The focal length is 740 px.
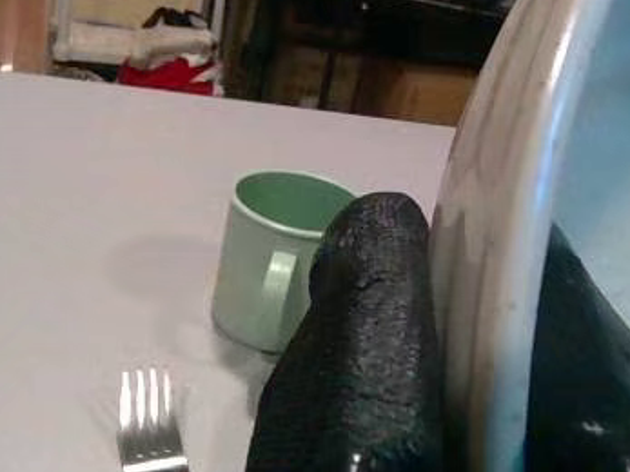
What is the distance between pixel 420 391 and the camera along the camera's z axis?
60 millimetres

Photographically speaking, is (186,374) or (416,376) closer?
(416,376)

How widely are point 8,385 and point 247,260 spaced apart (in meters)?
0.12

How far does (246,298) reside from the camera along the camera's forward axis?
39.4cm

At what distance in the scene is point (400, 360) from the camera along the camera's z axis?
0.201ft

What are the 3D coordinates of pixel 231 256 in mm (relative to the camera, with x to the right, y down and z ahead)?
(-43, 10, 395)

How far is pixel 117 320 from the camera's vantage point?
16.50 inches

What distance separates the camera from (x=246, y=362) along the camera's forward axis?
40.8 cm

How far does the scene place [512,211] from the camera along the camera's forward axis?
0.06m

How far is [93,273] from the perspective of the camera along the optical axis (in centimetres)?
45.3

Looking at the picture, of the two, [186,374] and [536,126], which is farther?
[186,374]

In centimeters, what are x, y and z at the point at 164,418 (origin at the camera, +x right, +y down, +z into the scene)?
(-6.8, 8.3, 35.6)

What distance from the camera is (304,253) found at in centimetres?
37.8

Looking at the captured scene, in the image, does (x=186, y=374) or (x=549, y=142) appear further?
(x=186, y=374)

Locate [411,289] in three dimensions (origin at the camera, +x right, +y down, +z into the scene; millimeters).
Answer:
(9, 5, 69)

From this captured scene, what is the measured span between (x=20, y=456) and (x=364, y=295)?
0.30m

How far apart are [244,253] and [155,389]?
77 mm

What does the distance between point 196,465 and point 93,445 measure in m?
0.04

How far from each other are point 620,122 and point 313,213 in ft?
1.08

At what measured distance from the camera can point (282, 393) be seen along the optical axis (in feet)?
0.21

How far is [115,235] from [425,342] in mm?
451
